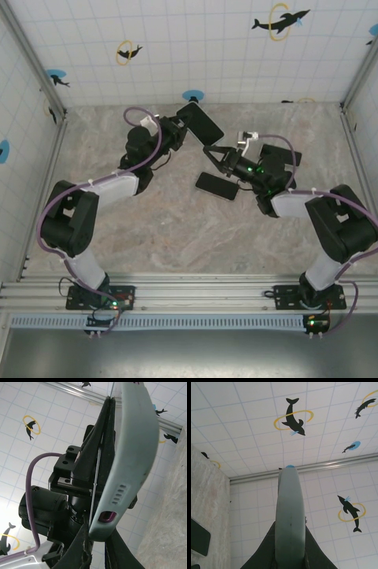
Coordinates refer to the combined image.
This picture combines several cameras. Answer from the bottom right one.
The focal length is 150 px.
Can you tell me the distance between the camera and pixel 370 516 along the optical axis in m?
0.705

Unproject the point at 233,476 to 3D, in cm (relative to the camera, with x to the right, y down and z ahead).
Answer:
(-26.2, 0.7, 79.1)

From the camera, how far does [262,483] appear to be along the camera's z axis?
0.803m

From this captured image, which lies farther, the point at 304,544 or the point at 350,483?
the point at 350,483

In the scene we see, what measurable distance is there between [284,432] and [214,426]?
0.731 ft

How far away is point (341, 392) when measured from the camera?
0.418 meters

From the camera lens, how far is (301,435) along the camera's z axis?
0.565 m

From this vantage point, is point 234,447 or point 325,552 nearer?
point 234,447

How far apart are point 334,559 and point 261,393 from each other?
0.688 metres

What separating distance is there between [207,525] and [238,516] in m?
0.262

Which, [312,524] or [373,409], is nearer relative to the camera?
[373,409]

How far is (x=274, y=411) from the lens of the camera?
444 millimetres

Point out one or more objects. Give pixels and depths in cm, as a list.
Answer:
- phone case (290, 515): 6.8 cm

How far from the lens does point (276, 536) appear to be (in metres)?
0.066

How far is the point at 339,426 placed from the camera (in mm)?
548

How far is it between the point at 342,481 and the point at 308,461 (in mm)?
205

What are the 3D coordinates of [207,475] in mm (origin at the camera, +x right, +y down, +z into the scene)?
(-274, 1, 544)

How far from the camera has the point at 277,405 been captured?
42.5 cm
